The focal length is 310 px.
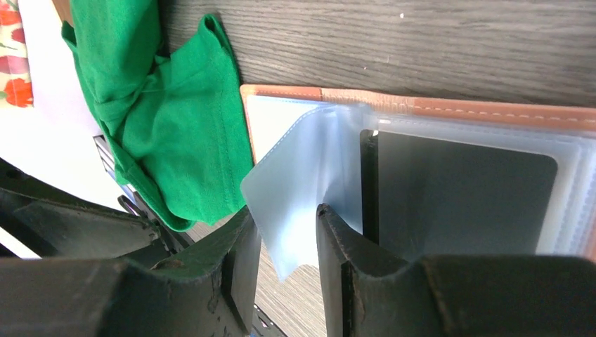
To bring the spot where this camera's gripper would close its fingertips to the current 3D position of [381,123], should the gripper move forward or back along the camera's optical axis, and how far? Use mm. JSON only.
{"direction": "back", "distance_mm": 42}

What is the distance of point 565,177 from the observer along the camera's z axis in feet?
0.253

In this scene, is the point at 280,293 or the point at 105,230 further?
the point at 280,293

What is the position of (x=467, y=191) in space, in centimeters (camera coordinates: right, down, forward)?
(5.3, 0.6, 9.2)

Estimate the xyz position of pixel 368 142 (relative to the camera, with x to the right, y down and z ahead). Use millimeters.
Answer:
(27, -11, 112)

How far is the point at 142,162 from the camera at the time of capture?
0.822ft

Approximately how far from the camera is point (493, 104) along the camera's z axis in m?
0.084

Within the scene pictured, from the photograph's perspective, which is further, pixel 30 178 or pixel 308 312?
pixel 308 312

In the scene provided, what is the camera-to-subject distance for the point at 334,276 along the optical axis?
3.12 inches

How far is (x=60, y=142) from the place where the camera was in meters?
0.553

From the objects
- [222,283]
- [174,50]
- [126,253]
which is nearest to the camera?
[222,283]

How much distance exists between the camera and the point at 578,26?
0.068 meters

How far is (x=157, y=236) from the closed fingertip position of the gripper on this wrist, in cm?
7.9

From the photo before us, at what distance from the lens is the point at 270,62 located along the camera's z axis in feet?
0.477

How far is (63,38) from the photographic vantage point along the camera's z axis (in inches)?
11.27

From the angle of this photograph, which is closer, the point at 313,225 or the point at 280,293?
the point at 313,225

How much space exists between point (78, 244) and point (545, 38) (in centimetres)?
22.0

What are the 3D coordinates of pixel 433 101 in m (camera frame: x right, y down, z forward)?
(0.044, -0.022, 0.095)

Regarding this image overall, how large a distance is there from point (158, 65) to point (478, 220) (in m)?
0.218

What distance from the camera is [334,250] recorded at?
0.086m

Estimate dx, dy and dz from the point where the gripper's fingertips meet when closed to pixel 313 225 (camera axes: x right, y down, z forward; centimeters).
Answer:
(1.2, 0.9, 0.4)

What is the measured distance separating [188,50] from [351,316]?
7.04 inches

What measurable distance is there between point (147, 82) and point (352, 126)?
17.2 centimetres

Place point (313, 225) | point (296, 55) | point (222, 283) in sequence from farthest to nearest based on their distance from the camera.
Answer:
point (313, 225)
point (296, 55)
point (222, 283)

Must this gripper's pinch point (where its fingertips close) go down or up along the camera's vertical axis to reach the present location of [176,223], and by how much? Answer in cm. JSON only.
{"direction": "down", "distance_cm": 2.7}

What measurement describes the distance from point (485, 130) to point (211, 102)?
0.142 meters

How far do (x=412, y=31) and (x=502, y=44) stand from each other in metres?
0.025
